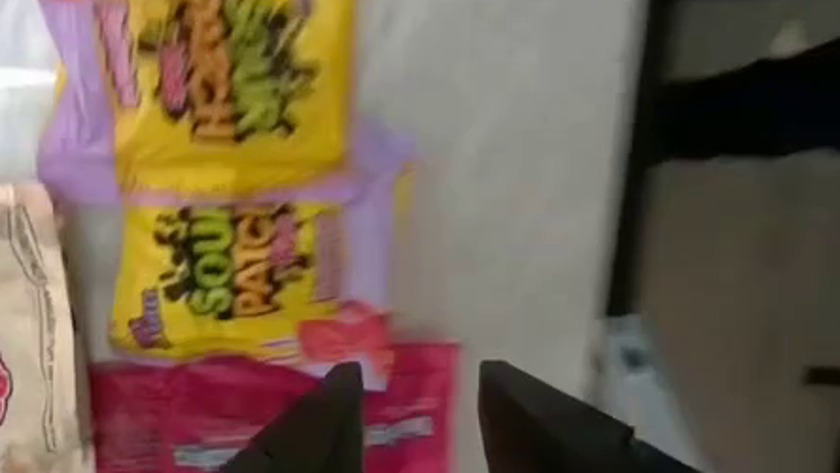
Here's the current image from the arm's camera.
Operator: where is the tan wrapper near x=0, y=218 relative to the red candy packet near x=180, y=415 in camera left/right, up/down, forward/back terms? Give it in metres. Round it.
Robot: 0.03 to the left, 0.05 up, 0.03 back
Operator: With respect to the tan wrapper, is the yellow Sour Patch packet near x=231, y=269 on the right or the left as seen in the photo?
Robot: right
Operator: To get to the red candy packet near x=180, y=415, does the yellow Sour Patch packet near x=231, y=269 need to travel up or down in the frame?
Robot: down
